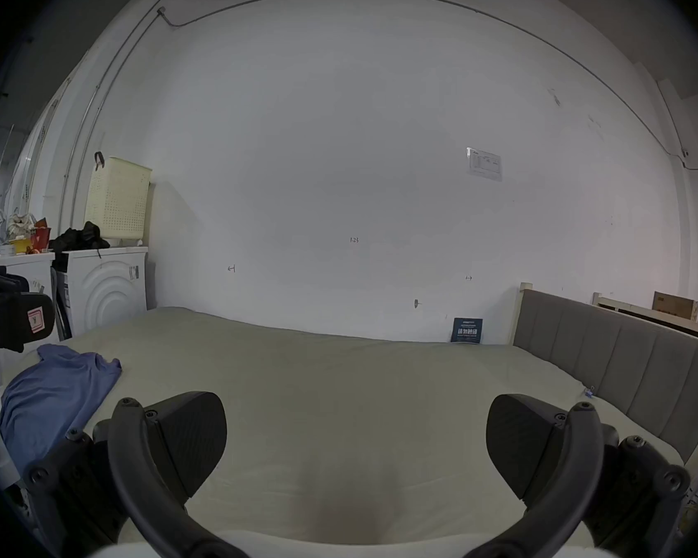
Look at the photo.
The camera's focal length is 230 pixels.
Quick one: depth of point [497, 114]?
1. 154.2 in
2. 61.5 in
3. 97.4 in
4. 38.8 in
4
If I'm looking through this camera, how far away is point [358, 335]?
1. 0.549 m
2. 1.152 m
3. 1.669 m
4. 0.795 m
2
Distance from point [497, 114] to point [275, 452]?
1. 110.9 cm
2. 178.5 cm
2
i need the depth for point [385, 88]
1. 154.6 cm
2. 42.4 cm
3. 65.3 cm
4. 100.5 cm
4
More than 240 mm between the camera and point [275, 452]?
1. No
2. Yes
2
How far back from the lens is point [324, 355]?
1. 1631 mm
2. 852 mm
2
